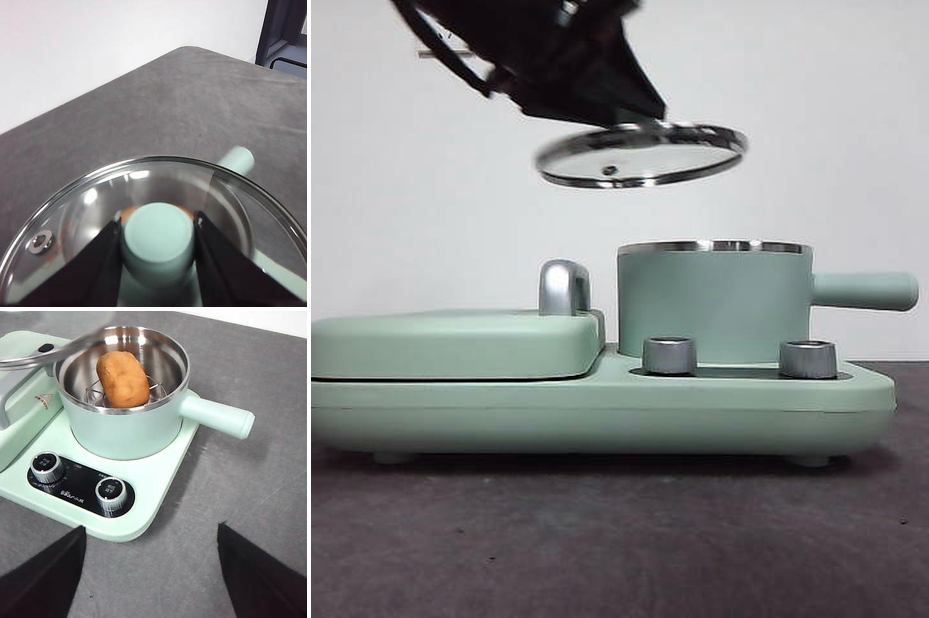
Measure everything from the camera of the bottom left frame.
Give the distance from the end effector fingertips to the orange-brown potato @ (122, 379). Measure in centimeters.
24 cm
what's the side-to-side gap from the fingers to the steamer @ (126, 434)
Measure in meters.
left: 0.03 m
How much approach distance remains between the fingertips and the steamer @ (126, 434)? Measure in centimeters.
21 cm
